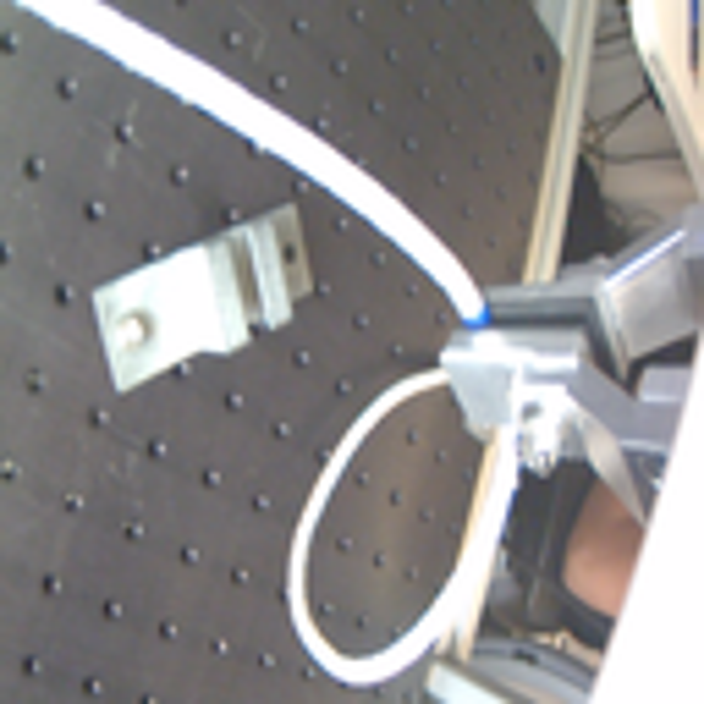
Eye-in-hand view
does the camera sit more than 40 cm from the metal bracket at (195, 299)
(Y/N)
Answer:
N
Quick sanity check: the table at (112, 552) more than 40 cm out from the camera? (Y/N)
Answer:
N
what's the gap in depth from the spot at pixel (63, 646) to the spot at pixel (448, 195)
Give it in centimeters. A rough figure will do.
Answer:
12
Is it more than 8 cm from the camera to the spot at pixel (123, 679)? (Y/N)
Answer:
Y
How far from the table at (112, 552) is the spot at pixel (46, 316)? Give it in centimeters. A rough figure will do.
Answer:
7
